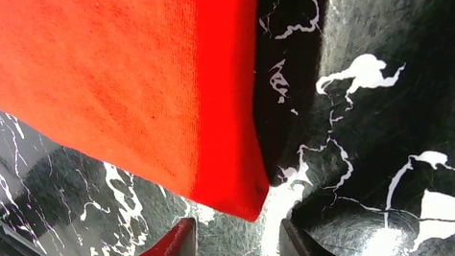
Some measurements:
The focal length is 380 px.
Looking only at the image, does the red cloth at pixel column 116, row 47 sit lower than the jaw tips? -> no
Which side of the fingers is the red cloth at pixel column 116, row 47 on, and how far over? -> left by 0.036 m
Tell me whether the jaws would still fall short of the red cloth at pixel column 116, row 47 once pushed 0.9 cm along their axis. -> yes
